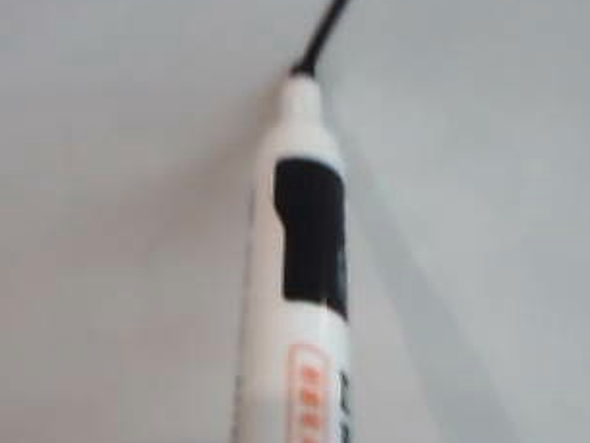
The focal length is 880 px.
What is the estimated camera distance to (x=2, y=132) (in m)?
0.194

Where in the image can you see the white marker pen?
[293, 432]

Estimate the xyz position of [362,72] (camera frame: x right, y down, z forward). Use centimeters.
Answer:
(1.2, -2.5, 15.2)

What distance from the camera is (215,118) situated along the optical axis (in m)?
0.168

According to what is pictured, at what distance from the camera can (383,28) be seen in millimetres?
148

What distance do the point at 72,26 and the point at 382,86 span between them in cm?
6.4

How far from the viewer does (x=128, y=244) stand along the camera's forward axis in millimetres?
186

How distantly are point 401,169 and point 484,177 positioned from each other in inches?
0.59

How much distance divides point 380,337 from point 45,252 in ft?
0.261

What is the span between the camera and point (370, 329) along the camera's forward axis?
0.164m

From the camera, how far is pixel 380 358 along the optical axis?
0.164 metres

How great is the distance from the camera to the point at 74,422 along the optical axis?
206 millimetres

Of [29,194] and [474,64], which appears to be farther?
[29,194]

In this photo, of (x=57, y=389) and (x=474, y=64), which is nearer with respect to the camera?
(x=474, y=64)

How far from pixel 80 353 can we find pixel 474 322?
0.093 meters

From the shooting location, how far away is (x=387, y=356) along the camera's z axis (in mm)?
163

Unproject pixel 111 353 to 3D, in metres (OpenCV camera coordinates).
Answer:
(-0.040, 0.029, 0.196)
